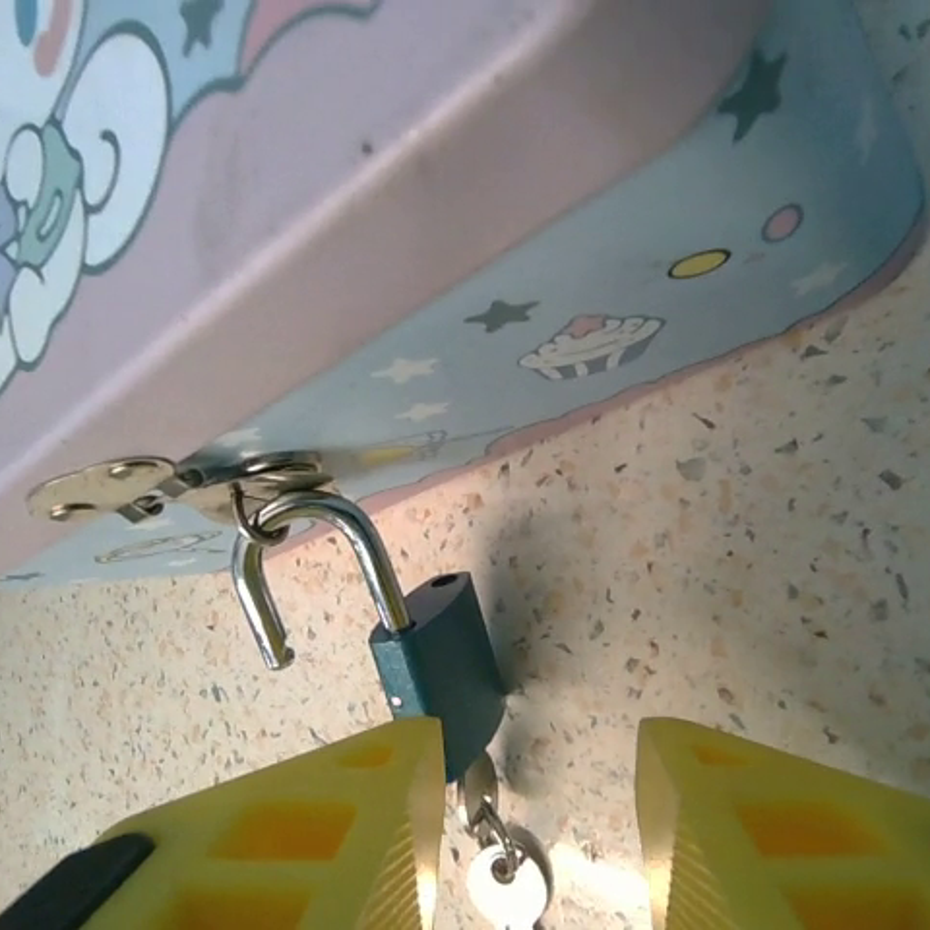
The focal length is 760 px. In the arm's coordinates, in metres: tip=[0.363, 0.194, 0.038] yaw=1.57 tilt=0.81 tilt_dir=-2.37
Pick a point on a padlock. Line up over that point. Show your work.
Padlock: pixel (444, 661)
Going straight down, the gripper lands at: (647, 711)
Gap right in the image: about -0.024 m
Gap up in the image: about 0.008 m
Image right, in the arm's axes = (cos(yaw), sin(yaw)) = (cos(1.57), sin(1.57)) = (0.001, 1.000)
Image up, in the arm's axes = (-sin(yaw), cos(yaw)) = (-1.000, 0.001)
Move = gap right * image right + gap up * image up = -0.024 * (0.001, 1.000) + 0.008 * (-1.000, 0.001) = (-0.008, -0.024) m
Goal = tip + move = (0.363, 0.194) + (-0.008, -0.024) = (0.355, 0.170) m
Distance to move = sqrt((-0.008)^2 + (-0.024)^2) = 0.025 m
Lined up to begin with (within 0.02 m)? 0.025 >= 0.02, so no
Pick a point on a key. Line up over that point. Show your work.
Key: pixel (506, 882)
Going straight down, the gripper lands at: (647, 711)
Gap right in the image: about -0.029 m
Gap up in the image: about -0.033 m
Image right, in the arm's axes = (cos(yaw), sin(yaw)) = (cos(1.57), sin(1.57)) = (0.001, 1.000)
Image up, in the arm's axes = (-sin(yaw), cos(yaw)) = (-1.000, 0.001)
Move = gap right * image right + gap up * image up = -0.029 * (0.001, 1.000) + (-0.033) * (-1.000, 0.001) = (0.033, -0.029) m
Goal = tip + move = (0.363, 0.194) + (0.033, -0.029) = (0.396, 0.165) m
Distance to move = sqrt(0.033^2 + (-0.029)^2) = 0.044 m
Lined up to begin with (within 0.02 m)? 0.044 >= 0.02, so no
